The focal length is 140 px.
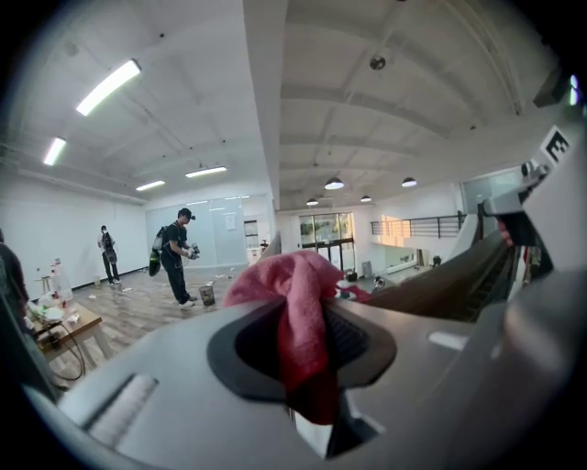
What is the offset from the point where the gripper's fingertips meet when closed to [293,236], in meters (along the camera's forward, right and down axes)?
(7.522, -0.059, 0.478)

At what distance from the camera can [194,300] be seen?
1.890 meters

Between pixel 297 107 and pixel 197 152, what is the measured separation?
3.037 meters

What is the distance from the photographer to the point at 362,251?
27.011 ft

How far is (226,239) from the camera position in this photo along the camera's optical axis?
4251mm

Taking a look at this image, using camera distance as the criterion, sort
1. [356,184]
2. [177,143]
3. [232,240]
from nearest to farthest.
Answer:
[177,143]
[232,240]
[356,184]

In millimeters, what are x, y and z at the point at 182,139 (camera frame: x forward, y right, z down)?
(2625, -2931, -2259)

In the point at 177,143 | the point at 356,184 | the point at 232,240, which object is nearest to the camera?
the point at 177,143

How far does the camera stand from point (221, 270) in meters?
3.706

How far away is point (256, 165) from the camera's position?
440.7cm

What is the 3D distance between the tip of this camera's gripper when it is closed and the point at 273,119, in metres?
1.517

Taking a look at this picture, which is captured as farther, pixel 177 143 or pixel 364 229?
pixel 364 229

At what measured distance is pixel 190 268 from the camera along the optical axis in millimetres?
4028

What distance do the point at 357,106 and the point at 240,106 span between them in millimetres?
2483

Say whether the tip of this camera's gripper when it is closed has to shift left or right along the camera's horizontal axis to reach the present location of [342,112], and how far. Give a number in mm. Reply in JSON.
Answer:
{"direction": "right", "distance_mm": 1127}

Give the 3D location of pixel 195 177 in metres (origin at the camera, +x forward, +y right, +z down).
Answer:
(4.102, -3.491, -1.735)

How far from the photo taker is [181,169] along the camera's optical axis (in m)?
3.822

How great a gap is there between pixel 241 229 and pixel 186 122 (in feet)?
10.894

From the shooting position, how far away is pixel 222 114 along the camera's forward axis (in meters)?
2.278

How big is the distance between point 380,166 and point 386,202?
2.401 m

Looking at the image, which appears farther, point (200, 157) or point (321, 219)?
point (321, 219)

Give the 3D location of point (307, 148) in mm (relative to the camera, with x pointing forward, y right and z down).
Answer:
(4058, 411, -2517)

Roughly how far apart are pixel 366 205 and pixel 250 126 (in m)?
7.588

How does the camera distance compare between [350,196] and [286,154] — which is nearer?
[286,154]

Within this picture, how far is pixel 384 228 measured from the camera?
23.149 feet

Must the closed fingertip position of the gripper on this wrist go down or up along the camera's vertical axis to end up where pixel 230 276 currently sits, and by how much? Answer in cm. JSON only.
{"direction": "down", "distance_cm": 118.4}

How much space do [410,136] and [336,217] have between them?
5708 millimetres
